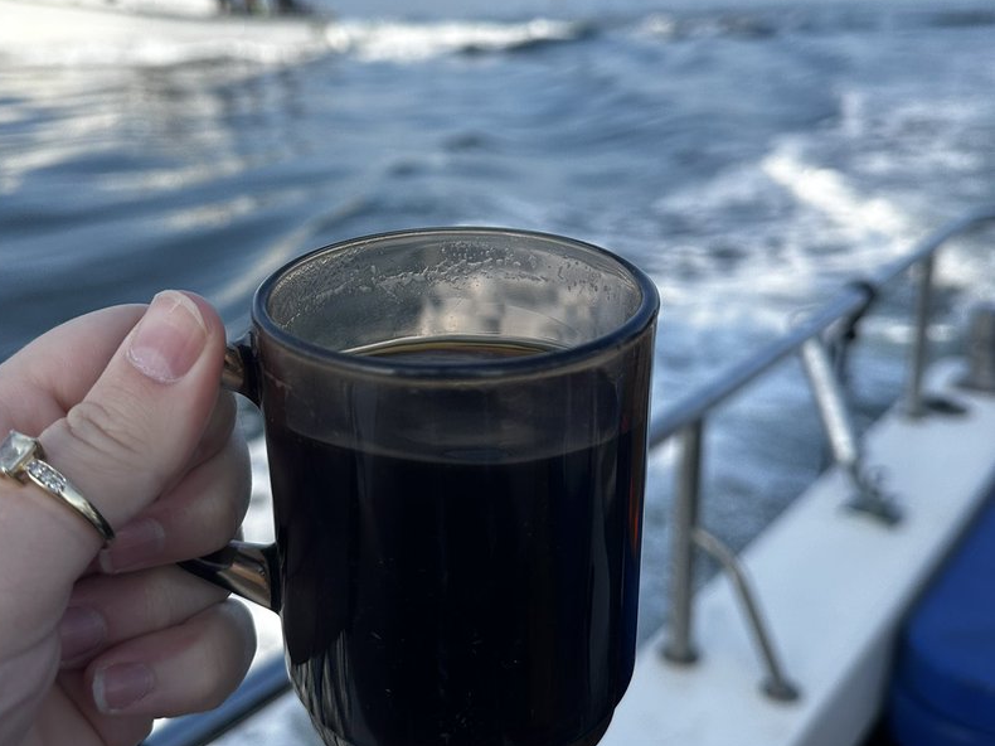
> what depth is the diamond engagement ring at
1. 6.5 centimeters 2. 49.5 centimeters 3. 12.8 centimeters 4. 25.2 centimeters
4
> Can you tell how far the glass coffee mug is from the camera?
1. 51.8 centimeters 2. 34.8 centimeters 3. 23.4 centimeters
3
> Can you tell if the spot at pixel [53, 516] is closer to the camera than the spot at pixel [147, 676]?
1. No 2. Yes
2
